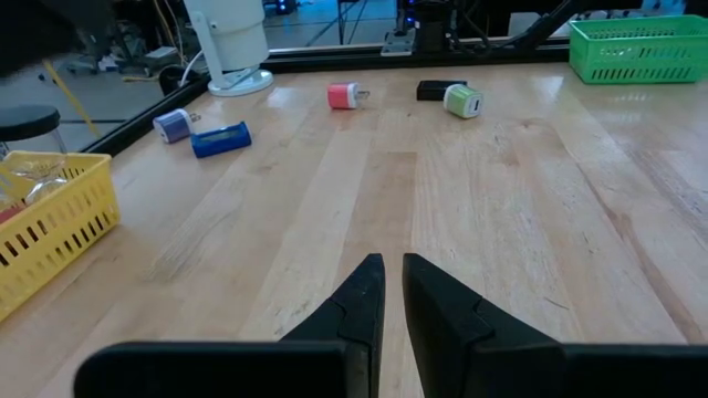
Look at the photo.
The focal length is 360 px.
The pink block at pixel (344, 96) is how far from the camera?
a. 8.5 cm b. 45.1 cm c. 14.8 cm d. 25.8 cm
b. 45.1 cm
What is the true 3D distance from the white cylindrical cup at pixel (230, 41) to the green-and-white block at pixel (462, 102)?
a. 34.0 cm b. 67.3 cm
a. 34.0 cm
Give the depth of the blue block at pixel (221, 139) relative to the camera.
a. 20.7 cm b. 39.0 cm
b. 39.0 cm
